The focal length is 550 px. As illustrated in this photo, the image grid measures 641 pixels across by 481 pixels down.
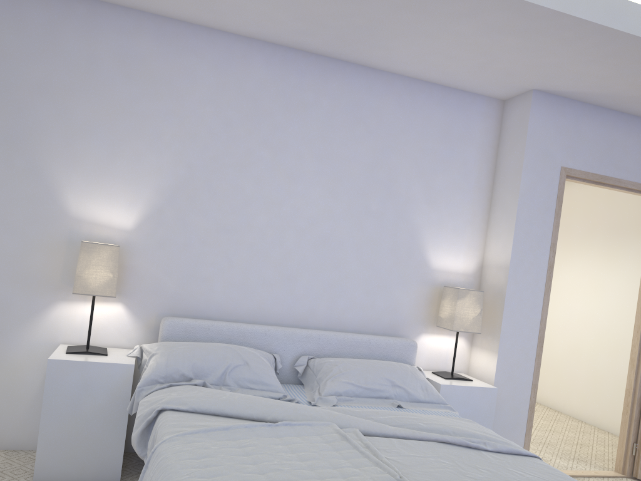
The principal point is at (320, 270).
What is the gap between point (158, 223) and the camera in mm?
3189

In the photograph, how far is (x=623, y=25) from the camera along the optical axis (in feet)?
8.63

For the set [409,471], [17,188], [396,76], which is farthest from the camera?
[396,76]

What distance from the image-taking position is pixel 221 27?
10.5 ft

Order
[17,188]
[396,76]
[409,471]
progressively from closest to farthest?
[409,471] < [17,188] < [396,76]

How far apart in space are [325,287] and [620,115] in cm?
232

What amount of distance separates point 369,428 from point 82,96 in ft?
7.62

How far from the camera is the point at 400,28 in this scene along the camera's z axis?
2909 mm

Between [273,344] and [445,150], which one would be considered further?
[445,150]

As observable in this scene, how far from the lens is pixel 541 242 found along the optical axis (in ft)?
11.9

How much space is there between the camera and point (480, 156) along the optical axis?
3790mm

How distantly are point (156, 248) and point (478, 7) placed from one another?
6.89ft

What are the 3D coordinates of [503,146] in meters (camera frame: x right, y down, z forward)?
(1.24, -0.84, 3.77)

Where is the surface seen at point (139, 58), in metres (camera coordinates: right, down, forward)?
(-1.02, -1.19, 3.11)

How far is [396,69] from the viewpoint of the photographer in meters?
3.51

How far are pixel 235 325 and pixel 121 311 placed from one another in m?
0.65

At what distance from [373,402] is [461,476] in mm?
1039

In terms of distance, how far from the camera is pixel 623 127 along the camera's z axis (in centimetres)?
376

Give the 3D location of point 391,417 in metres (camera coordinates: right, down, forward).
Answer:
(0.33, 0.68, 2.56)

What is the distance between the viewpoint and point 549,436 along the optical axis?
476 cm

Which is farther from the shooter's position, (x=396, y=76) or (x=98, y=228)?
(x=396, y=76)

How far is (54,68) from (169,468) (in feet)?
7.62

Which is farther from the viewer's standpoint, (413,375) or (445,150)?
(445,150)
